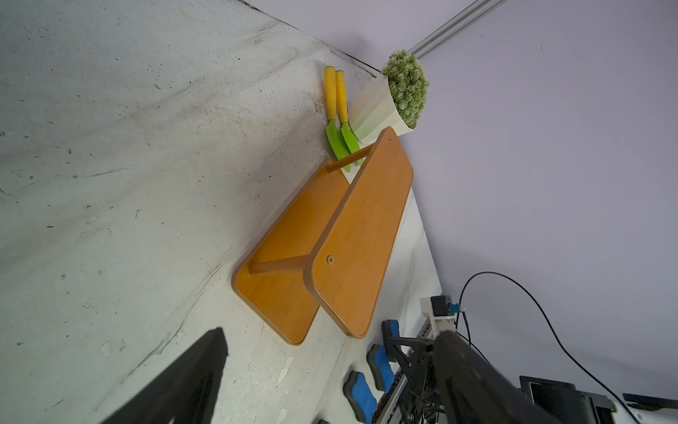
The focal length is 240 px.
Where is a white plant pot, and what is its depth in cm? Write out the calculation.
Pixel: (373, 113)
Edge pixels: (352, 129), (394, 103)
Size in the image = √((394 − 352)² + (129 − 103)²) = 49 px
Actual size ≈ 11.4 cm
Depth = focal length × actual size / size in the image = 240 × 11.4 / 49 = 55.8 cm
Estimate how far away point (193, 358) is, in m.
0.076
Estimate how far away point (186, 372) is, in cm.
7.1
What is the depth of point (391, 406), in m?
0.460
